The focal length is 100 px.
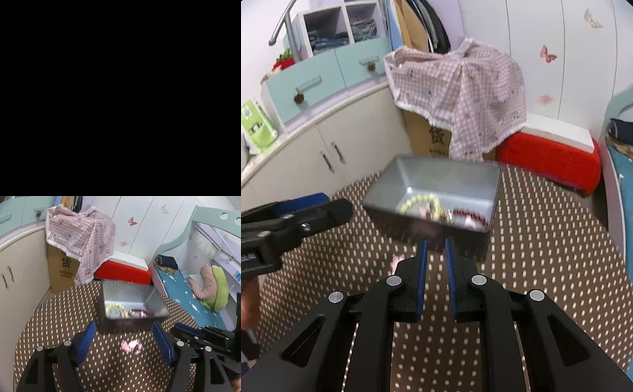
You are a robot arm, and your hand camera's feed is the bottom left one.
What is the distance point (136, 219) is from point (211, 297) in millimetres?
1452

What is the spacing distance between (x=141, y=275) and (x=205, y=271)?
0.991 metres

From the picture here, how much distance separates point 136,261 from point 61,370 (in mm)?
1448

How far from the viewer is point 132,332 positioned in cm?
22.0

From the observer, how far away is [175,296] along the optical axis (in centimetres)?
96.4

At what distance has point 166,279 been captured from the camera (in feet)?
3.834

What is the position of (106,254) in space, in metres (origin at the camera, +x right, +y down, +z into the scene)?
(-0.172, -0.465, 1.161)

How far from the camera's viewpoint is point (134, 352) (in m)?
0.186

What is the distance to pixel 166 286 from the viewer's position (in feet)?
3.500

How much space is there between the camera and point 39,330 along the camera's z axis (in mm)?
156

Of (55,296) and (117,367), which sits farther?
(55,296)

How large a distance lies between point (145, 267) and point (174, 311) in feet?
3.516

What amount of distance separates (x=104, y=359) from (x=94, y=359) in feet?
0.066

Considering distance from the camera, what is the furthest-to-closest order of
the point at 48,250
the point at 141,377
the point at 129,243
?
1. the point at 129,243
2. the point at 48,250
3. the point at 141,377

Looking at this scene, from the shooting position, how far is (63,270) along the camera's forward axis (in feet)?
2.842

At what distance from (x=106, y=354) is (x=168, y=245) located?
162.5 cm

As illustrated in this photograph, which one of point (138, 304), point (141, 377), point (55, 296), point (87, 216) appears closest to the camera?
point (141, 377)

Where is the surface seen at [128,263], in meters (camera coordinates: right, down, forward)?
(0.106, -0.385, 1.279)

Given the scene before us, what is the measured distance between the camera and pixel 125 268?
127.2cm

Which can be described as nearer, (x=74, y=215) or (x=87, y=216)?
(x=74, y=215)

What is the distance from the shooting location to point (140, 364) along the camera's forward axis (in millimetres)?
174

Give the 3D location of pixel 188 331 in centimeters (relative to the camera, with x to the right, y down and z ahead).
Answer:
(10.7, 5.8, 12.9)

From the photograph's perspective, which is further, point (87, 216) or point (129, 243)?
point (129, 243)
